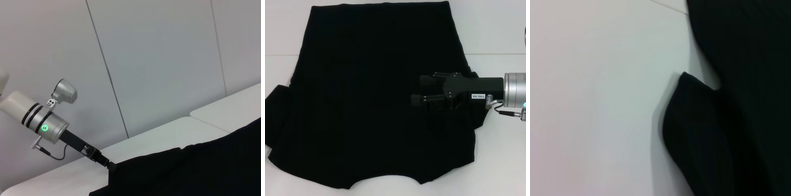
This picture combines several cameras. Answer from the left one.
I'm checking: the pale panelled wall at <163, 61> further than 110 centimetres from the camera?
nope
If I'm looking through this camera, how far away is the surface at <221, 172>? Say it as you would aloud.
forty-nine centimetres
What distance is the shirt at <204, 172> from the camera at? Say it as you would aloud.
fifty centimetres
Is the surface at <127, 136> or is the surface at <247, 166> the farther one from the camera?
the surface at <127, 136>
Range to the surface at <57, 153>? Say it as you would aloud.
seventy-six centimetres
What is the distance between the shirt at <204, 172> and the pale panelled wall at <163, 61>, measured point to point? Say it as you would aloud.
forty centimetres
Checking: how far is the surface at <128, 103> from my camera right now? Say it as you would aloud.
eighty centimetres
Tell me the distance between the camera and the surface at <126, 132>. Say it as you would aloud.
eighty-two centimetres
